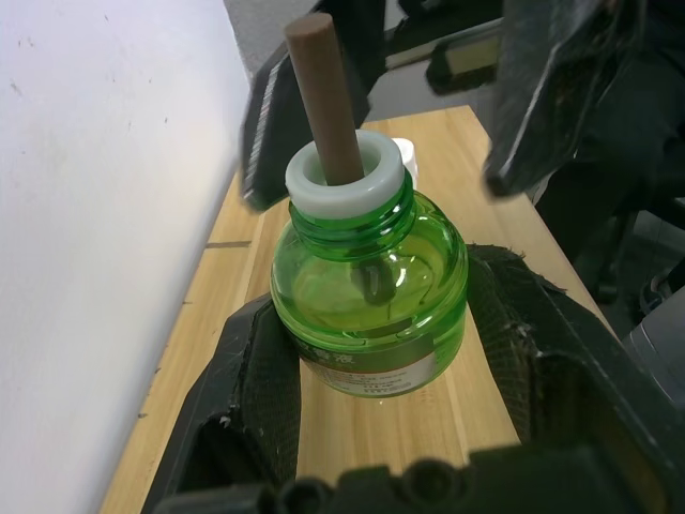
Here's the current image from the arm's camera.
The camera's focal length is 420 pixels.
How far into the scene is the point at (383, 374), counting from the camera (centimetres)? The point at (383, 374) sits about 8.4 centimetres away.
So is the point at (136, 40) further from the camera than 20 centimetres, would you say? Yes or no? yes
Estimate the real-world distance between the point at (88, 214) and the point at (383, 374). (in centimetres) About 26.9 centimetres, straight-line.
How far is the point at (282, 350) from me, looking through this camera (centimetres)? Depth: 8.6 centimetres.
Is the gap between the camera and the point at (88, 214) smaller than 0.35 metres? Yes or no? yes
